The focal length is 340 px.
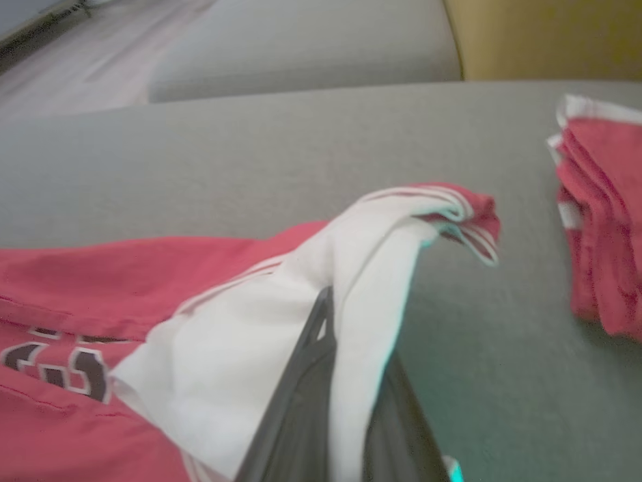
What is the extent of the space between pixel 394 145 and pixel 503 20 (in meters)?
0.305

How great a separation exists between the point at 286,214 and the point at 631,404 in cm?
23.0

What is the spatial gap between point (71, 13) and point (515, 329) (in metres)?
3.828

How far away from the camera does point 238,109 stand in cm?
39.4

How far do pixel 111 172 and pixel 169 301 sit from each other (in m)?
0.192

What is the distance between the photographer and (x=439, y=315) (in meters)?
0.185

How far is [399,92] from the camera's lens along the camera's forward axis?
36.6 cm

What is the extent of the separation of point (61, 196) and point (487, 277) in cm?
36.8

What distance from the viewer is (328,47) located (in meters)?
0.566

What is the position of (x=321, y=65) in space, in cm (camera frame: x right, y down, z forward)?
(0.1, -27.7, 55.6)

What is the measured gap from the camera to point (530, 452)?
5.52 inches

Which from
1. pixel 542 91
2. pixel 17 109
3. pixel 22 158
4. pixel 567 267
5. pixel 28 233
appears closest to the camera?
pixel 567 267

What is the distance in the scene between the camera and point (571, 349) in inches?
6.43

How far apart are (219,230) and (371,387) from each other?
0.210 metres

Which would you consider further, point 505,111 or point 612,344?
point 505,111

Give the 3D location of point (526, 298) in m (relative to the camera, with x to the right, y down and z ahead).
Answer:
(0.118, 0.033, 0.183)

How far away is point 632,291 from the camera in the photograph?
0.453ft

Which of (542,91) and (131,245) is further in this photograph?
(542,91)

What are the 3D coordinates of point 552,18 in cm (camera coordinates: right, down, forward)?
(28.2, -27.2, 40.4)

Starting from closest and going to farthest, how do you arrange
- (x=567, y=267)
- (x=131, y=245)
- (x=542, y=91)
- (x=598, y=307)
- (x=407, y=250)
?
1. (x=407, y=250)
2. (x=598, y=307)
3. (x=567, y=267)
4. (x=131, y=245)
5. (x=542, y=91)

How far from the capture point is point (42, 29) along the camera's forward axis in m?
2.602

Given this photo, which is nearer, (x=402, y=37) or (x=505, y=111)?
(x=505, y=111)

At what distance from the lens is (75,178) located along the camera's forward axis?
34.1cm
